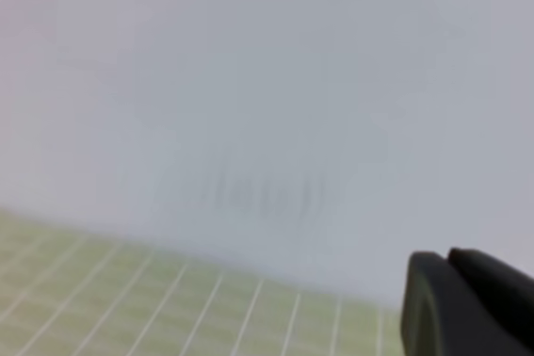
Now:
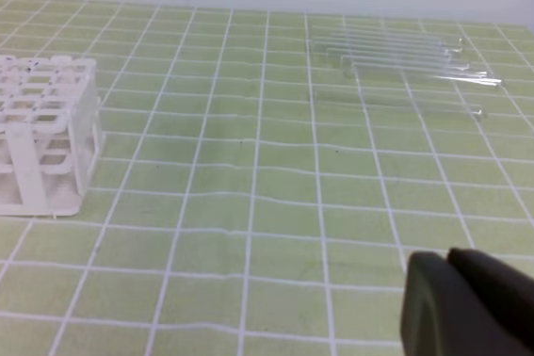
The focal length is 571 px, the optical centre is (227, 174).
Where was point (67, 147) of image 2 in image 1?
out of view
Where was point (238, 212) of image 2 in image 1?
out of view
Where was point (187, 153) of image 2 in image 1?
out of view
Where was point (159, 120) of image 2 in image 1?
out of view
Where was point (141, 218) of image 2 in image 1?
out of view
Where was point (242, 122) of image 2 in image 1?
out of view
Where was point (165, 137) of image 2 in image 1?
out of view
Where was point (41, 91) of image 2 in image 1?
out of view
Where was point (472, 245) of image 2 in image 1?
out of view
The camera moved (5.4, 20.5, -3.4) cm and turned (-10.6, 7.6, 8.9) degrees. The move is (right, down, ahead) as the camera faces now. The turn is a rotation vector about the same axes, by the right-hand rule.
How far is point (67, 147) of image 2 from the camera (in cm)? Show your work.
In image 1: out of view, so can't triangulate
Estimated depth ≈ 38.4 cm
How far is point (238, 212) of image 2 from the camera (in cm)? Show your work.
In image 1: out of view, so can't triangulate
Estimated depth ≈ 38.8 cm
